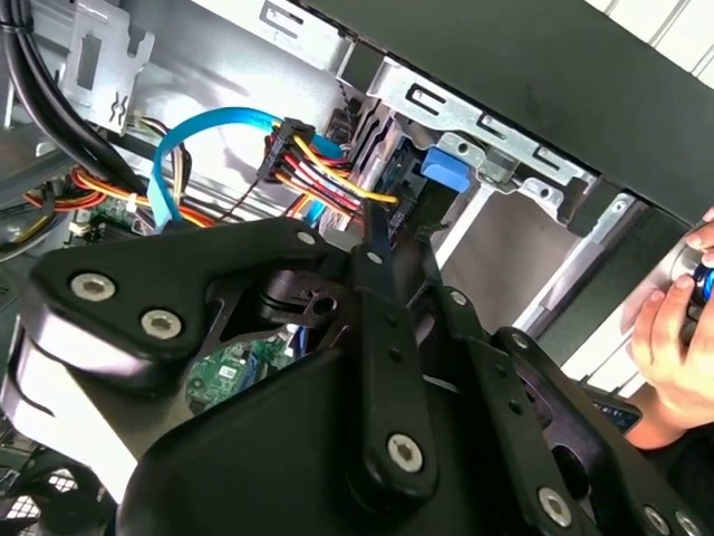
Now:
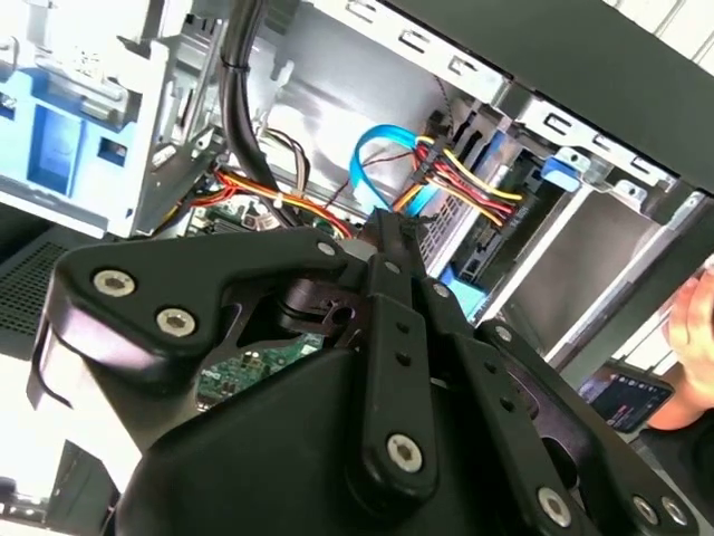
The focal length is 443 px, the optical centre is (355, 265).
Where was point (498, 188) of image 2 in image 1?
[371, 187]
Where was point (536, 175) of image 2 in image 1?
[416, 171]
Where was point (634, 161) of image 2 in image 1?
[537, 152]
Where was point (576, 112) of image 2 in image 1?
[446, 82]
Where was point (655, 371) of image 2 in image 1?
[620, 393]
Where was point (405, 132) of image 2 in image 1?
[268, 117]
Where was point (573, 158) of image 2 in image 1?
[462, 147]
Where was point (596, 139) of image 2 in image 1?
[481, 120]
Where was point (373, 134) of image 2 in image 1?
[223, 119]
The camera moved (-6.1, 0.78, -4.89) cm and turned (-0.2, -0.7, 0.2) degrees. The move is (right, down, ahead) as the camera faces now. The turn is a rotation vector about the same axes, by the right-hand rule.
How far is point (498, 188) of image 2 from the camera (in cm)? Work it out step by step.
Same point in image 1: (371, 187)
Lens distortion: small
Corrected for the turn = (371, 187) rotated by (0.2, 0.7, -0.2) degrees = (376, 185)
Disparity in x = 376 - 498 = -122 px
Pixels from centre = 376 - 355 = 21 px
Depth = (focal length * move right - pixels from centre * move ahead) / disparity = (443 * (-6.1) - 21 * (-4.89)) / (-122) = (-2702.3 - (-102.69)) / (-122) = -2599.61 / (-122) = 21.3 cm
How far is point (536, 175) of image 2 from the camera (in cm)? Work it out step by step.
Same point in image 1: (416, 171)
Lens distortion: small
Corrected for the turn = (416, 171) rotated by (0.2, 0.7, -0.2) degrees = (421, 169)
Disparity in x = 421 - 536 = -115 px
Pixels from centre = 421 - 355 = 66 px
Depth = (focal length * move right - pixels from centre * move ahead) / disparity = (443 * (-6.1) - 66 * (-4.89)) / (-115) = (-2702.3 - (-322.74)) / (-115) = -2379.56 / (-115) = 20.7 cm
